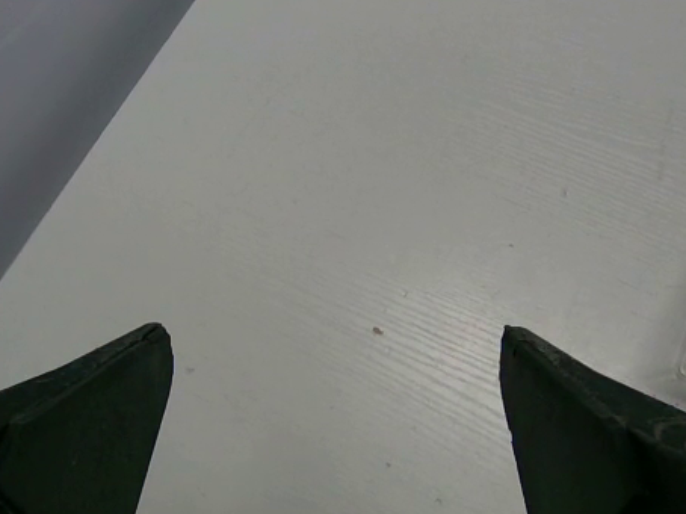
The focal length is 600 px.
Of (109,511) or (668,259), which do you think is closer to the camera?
(109,511)

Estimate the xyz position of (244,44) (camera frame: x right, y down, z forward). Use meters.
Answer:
(-0.076, -0.163, 0.461)

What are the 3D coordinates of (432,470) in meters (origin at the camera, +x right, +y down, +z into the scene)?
(0.051, 0.122, 0.335)

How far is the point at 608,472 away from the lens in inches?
3.26

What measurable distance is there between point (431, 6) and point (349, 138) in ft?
0.419

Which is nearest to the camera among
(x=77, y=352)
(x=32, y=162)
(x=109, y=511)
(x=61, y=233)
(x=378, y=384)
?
(x=109, y=511)

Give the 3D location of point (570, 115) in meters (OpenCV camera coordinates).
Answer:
(0.156, -0.097, 0.406)

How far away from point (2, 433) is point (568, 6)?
466 millimetres

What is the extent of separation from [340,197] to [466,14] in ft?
0.574

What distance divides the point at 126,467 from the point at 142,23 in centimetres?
45.6

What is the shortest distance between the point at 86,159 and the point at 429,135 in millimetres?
251

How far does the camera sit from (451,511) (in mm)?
326

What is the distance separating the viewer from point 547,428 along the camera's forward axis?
4.34 inches

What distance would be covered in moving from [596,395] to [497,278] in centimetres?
28.1

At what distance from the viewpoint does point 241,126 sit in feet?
1.426

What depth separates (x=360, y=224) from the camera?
395 mm

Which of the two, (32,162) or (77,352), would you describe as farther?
(32,162)

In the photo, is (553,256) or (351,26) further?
(351,26)

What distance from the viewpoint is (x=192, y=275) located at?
1.300ft

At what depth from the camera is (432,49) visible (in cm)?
43.8

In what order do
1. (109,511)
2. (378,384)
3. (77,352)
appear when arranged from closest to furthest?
(109,511)
(378,384)
(77,352)

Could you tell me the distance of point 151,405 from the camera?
0.446ft

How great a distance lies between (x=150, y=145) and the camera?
1.438 ft
